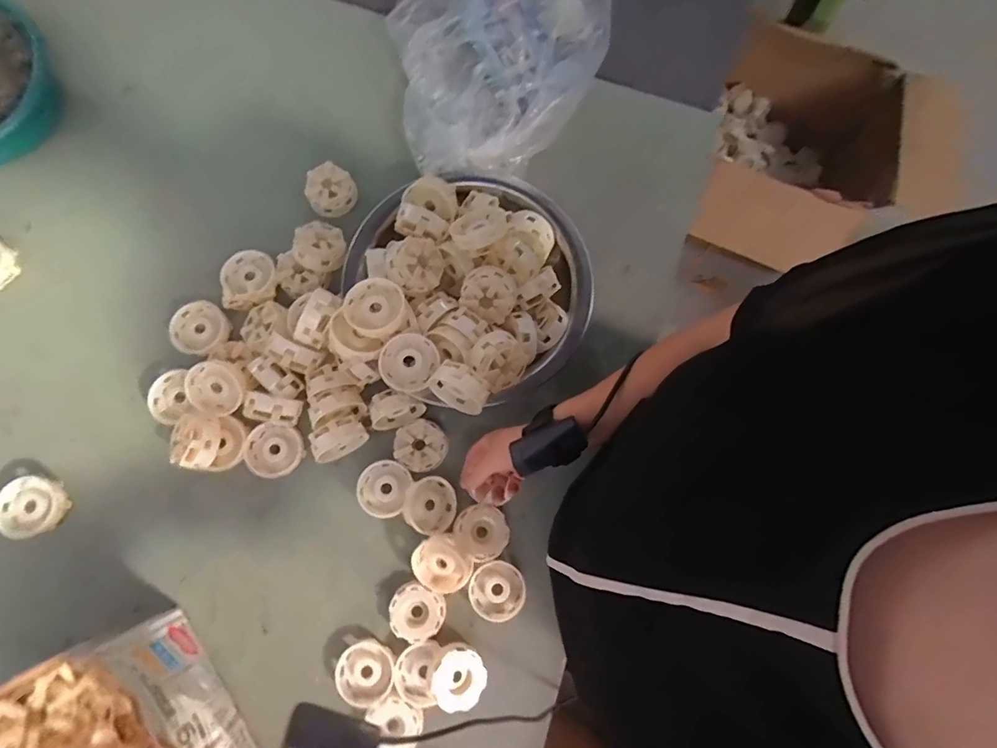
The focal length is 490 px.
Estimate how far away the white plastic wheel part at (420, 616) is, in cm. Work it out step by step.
Opposite edges: (414, 581), (414, 643)
True size ≈ 7.6 cm
Size in pixels = 643 − 581 = 62 px
Distance from the camera = focal length × true size ÷ size in pixels = 490 × 7.6 ÷ 62 = 60.1 cm
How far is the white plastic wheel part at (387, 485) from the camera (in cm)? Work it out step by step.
Opposite edges: (384, 459), (384, 519)
True size ≈ 7.5 cm
Size in pixels = 519 − 459 = 60 px
Distance from the camera = focal length × true size ÷ size in pixels = 490 × 7.5 ÷ 60 = 61.2 cm
